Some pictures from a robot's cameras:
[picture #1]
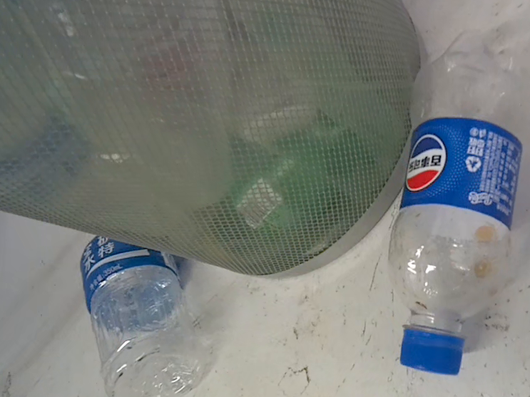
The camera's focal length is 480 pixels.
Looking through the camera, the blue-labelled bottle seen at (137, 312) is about 35.0 cm away.
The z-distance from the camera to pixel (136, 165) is 21.9 cm.
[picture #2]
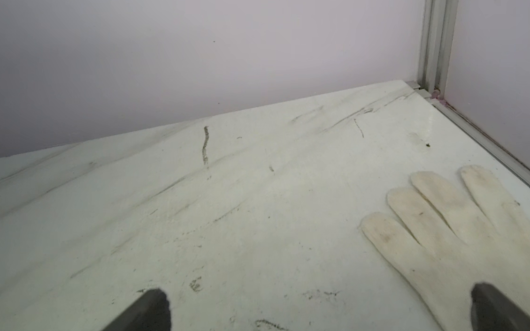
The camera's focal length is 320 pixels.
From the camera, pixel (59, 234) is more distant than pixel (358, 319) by 10.2 cm.
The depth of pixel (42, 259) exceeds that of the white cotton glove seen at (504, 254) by 8.1 cm.
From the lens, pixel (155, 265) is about 26.3 cm away.
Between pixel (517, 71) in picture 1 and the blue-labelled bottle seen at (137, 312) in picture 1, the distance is 28.3 cm.
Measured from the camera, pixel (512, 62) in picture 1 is 27.1 cm away.
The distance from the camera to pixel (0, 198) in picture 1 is 23.0 cm.
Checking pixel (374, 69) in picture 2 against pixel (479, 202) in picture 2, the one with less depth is pixel (479, 202) in picture 2.
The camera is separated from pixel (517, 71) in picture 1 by 26.7 cm.
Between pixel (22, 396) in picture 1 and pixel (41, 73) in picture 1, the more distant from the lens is pixel (22, 396) in picture 1.
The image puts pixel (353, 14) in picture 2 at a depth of 38.7 cm.
